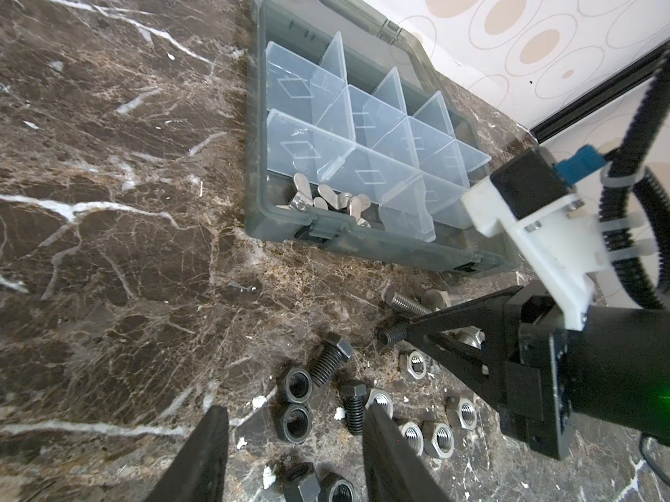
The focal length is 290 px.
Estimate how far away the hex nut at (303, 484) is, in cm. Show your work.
Physical span ≈ 2.1 cm
Edges: (283, 491), (318, 479)
Span in the image = √((318 − 283)² + (491 − 479)²) = 37 px
Depth = focal length × physical span ÷ span in the image = 290 × 2.1 ÷ 37 = 16.5 cm
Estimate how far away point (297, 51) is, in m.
0.289
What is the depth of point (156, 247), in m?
0.188
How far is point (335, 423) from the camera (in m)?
0.206
